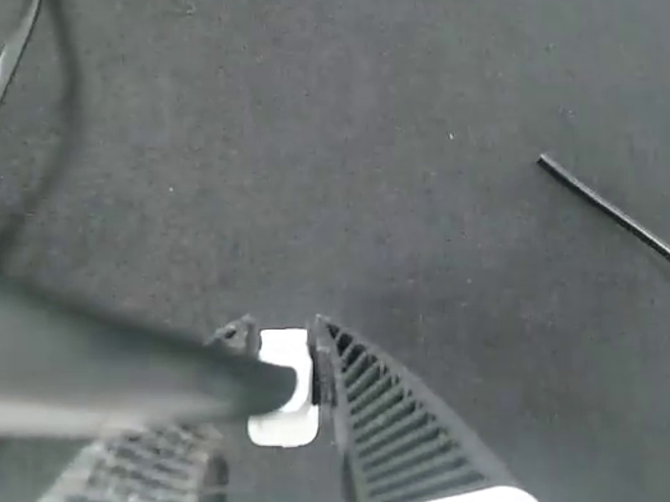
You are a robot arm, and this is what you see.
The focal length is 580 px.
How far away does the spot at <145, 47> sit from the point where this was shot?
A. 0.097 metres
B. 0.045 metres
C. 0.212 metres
C
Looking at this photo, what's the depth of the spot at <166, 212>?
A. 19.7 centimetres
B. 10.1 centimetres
A
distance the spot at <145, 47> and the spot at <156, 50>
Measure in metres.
0.004 metres
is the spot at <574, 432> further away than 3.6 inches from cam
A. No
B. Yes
B
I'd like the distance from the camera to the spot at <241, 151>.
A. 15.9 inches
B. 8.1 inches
B
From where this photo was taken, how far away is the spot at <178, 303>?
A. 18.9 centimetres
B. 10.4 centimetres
A
